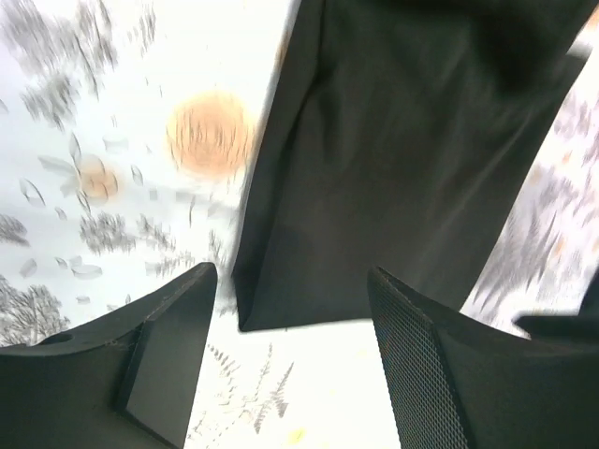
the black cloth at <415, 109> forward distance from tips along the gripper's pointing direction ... 0.10 m
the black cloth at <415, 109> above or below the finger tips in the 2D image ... above
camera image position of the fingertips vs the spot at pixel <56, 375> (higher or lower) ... higher
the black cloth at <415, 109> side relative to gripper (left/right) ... right
